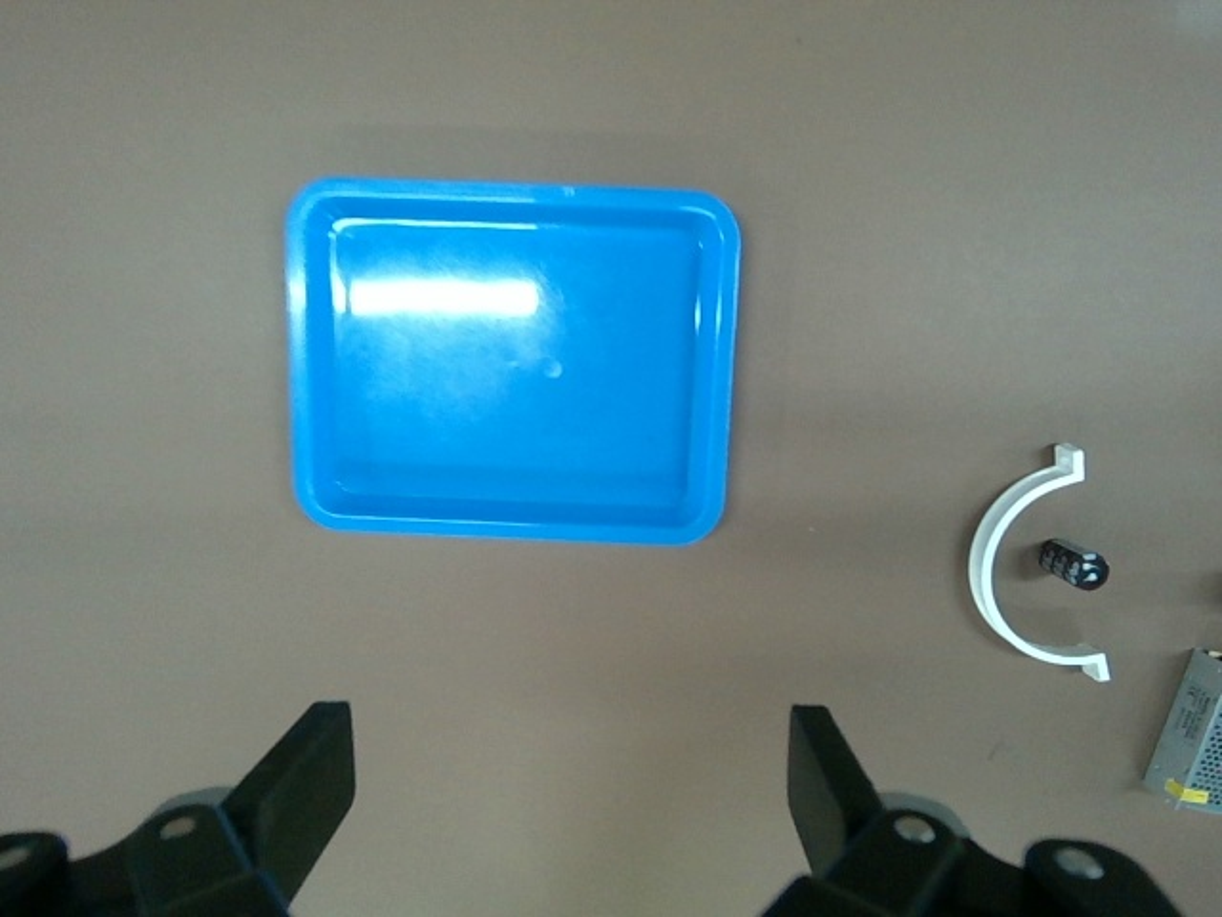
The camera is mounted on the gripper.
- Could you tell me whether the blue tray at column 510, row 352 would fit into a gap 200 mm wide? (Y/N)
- N
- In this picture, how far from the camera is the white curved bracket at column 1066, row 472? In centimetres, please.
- It's roughly 58 cm from the lens.
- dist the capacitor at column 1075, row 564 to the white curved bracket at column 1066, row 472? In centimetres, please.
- Around 7 cm, point to point.
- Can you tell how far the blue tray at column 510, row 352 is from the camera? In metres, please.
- 0.58 m.
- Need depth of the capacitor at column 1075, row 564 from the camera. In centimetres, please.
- Estimated at 56 cm.
